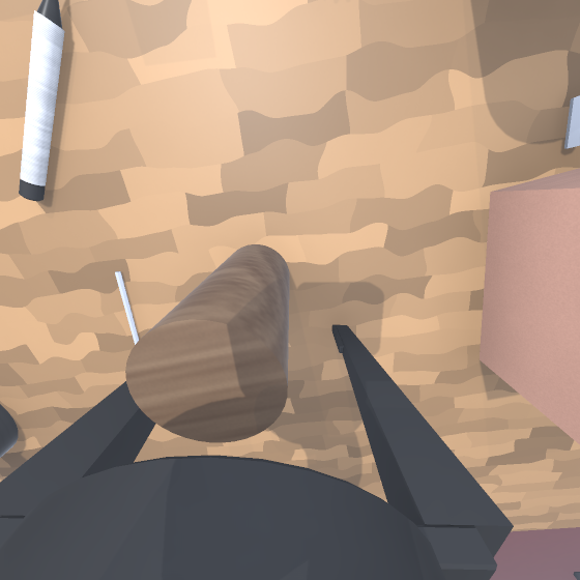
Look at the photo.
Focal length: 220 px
The spot at pixel (375, 87) lies at roughly 10 centimeters from the camera.
The pen at (40, 98) has a depth from the camera of 9 centimeters.
For the spot at pixel (88, 360) versus the cylinder at (220, 353), the deeper object is the spot at pixel (88, 360).
Comparing the spot at pixel (394, 325) and the spot at pixel (557, 466), the more distant object is the spot at pixel (557, 466).
Of the spot at pixel (148, 192) and the spot at pixel (281, 27), the more remote from the camera is the spot at pixel (148, 192).
